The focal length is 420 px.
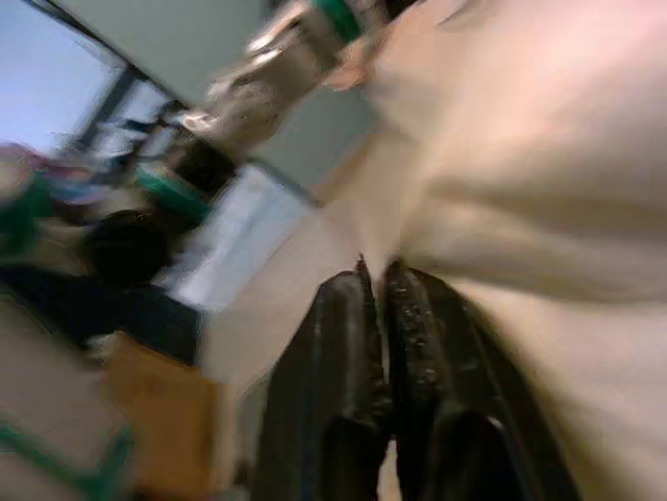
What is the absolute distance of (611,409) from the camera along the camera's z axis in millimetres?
66

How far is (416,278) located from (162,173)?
0.279 meters

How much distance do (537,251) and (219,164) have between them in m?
0.278

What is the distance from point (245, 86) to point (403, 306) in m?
0.259

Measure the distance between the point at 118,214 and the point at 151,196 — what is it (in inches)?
1.04

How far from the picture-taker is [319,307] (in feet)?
0.255

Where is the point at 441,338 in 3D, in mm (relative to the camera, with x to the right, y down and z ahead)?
(17, 15, 67)

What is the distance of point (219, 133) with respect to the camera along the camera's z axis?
304mm

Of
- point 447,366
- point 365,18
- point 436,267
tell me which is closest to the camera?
point 447,366

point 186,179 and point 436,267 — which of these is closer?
point 436,267

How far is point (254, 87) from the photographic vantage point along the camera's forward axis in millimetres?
293

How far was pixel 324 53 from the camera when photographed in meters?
0.299

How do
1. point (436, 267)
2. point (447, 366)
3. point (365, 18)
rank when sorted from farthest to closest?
point (365, 18) > point (436, 267) > point (447, 366)

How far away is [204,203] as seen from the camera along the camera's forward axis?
326mm

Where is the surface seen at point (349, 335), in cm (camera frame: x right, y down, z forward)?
(0.3, 1.5, 7.0)

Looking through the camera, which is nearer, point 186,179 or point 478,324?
point 478,324

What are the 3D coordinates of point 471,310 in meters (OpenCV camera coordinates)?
(0.024, 0.011, 0.074)

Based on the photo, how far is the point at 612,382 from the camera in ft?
0.220

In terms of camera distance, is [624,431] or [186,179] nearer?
[624,431]

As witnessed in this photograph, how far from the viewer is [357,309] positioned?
0.076m

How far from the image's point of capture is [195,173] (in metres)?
0.316

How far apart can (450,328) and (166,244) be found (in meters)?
0.296
